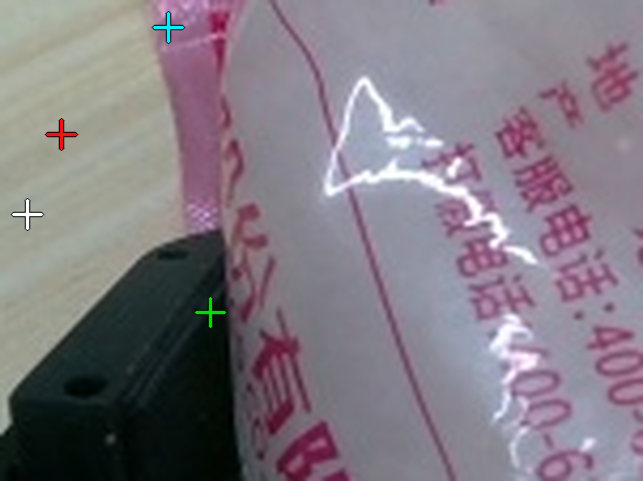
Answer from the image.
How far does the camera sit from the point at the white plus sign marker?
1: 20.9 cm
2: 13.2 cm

2

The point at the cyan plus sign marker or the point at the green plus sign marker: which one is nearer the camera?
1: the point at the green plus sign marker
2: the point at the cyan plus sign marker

1

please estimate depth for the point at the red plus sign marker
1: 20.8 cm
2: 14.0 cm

2

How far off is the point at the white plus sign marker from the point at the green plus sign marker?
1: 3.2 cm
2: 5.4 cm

2

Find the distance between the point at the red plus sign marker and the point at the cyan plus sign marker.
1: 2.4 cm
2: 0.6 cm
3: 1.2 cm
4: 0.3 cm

1

